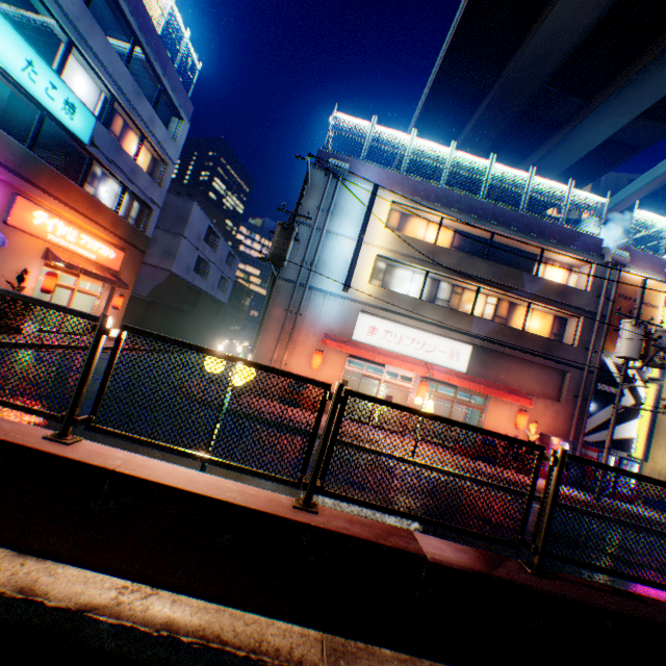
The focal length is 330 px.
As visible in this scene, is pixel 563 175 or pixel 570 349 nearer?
pixel 570 349

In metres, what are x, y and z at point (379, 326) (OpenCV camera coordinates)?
(2.35, -0.34, 16.88)

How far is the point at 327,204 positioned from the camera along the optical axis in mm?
16922

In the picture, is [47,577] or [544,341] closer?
[47,577]

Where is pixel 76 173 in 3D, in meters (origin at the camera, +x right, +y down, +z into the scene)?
(-11.63, -7.24, 15.09)

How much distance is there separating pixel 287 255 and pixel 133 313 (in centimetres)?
2431

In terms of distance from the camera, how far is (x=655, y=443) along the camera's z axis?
18.5 meters

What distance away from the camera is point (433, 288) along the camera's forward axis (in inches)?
709

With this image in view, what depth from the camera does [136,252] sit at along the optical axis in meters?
20.1

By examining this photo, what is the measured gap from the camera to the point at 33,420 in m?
6.44

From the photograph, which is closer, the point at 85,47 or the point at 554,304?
the point at 85,47

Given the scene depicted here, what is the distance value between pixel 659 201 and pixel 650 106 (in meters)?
10.7

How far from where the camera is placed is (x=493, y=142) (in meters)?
28.4

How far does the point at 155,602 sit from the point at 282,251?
1158cm

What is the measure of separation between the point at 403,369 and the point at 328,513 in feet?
45.3

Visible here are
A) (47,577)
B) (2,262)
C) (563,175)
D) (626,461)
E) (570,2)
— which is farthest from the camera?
(563,175)

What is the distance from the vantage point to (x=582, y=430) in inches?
650

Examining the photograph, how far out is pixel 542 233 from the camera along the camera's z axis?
17516 millimetres

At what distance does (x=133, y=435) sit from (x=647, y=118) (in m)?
36.7

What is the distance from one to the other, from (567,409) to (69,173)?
85.6 ft

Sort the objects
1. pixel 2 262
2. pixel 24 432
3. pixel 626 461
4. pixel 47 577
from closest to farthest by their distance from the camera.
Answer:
pixel 47 577 → pixel 24 432 → pixel 2 262 → pixel 626 461

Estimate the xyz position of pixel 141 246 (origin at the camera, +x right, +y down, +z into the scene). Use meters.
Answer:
(-11.71, -5.30, 20.31)

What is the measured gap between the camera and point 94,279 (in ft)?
58.5
